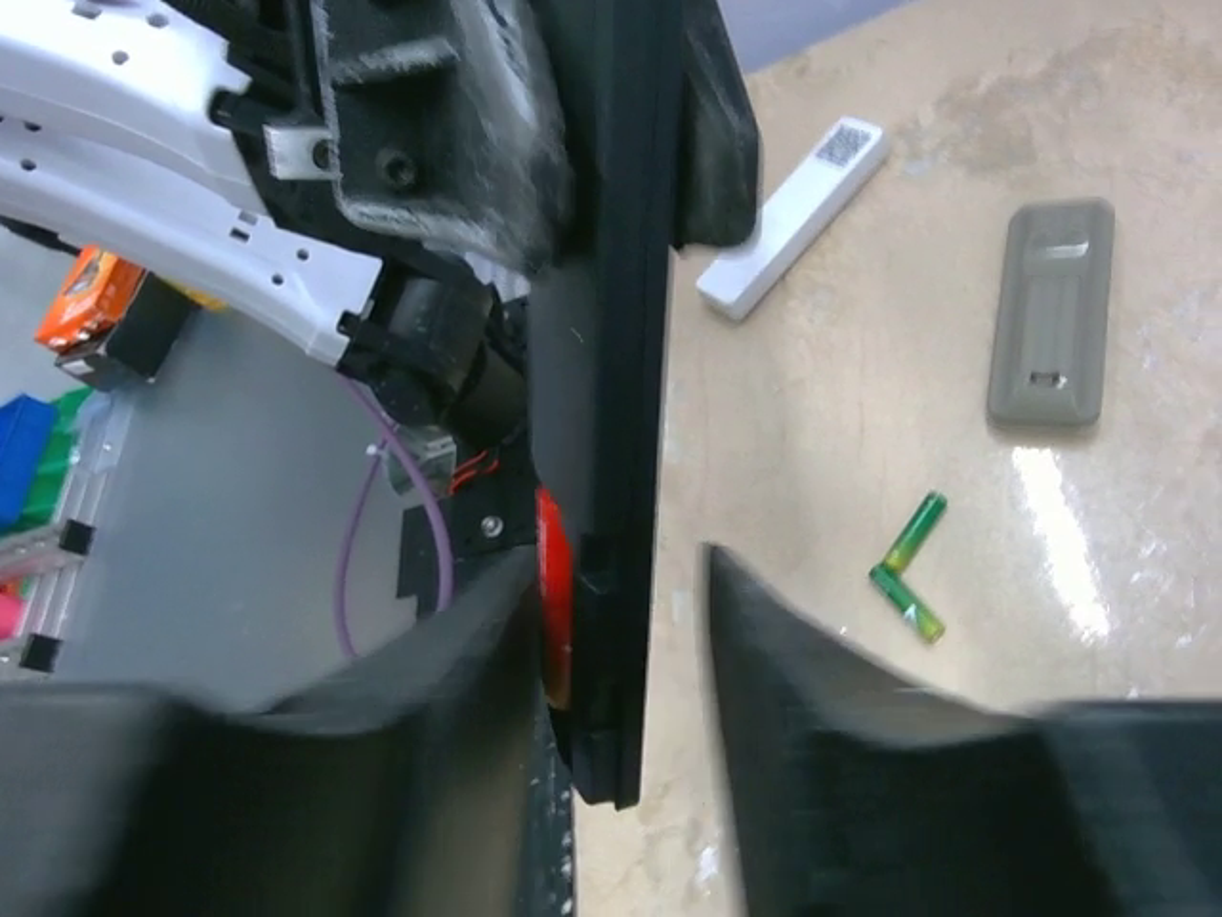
The true length of the white remote at x=793, y=191, not its pixel size, is six inches.
The 3D distance between the remote control at x=615, y=383 and the grey remote at x=1051, y=316 comes to fourteen inches.
